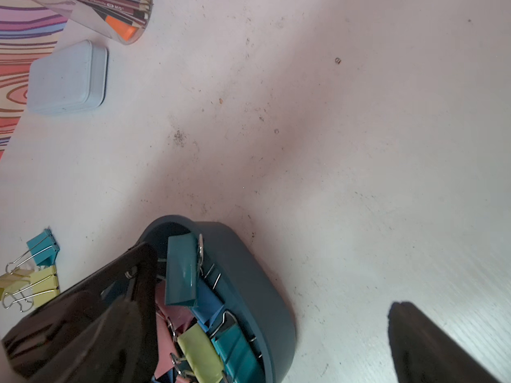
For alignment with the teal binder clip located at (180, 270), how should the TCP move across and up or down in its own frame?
Left: 7.2 centimetres, down: 8.1 centimetres
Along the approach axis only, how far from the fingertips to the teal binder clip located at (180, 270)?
9.7 centimetres
